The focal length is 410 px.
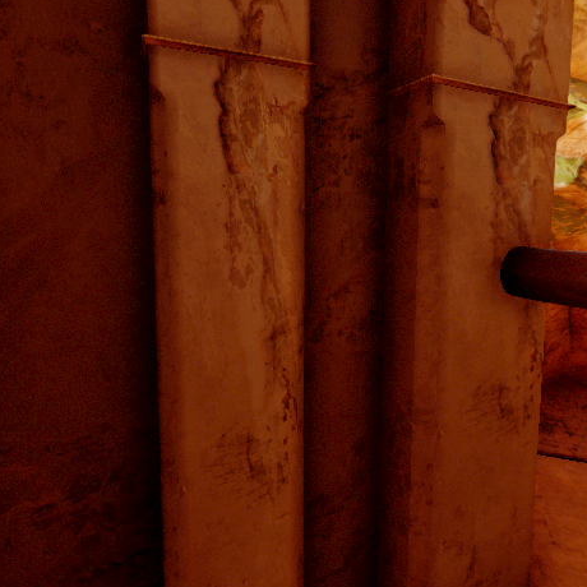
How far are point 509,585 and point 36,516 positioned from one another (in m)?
4.93

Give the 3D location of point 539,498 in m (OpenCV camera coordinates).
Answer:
(4.03, 3.30, 6.78)

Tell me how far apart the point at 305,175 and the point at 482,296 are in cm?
210

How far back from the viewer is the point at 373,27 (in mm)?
3588

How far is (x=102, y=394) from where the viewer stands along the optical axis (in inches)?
131

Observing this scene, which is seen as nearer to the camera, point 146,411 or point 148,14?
point 148,14

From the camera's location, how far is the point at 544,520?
249 inches

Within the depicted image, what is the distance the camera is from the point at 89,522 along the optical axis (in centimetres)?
349

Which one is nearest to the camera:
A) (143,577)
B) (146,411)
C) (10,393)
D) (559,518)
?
(10,393)

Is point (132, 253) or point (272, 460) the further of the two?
point (272, 460)

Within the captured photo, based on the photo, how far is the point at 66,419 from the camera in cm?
327

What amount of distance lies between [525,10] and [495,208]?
1933 mm

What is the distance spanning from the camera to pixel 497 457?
4.43 meters

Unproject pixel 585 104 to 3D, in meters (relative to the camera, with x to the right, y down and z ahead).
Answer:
(9.55, -6.20, 12.06)

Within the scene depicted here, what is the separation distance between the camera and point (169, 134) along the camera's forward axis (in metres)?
2.81

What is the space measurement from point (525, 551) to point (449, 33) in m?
5.67

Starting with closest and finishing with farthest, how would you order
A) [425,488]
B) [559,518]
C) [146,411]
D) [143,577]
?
[146,411]
[143,577]
[425,488]
[559,518]

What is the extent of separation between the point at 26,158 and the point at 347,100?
2.61 meters

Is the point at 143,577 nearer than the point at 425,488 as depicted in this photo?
Yes

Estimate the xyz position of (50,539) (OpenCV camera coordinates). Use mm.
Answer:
(-1782, 1787, 3405)

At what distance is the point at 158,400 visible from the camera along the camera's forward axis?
326 centimetres

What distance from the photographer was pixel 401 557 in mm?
4409

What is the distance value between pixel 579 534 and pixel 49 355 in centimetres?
725
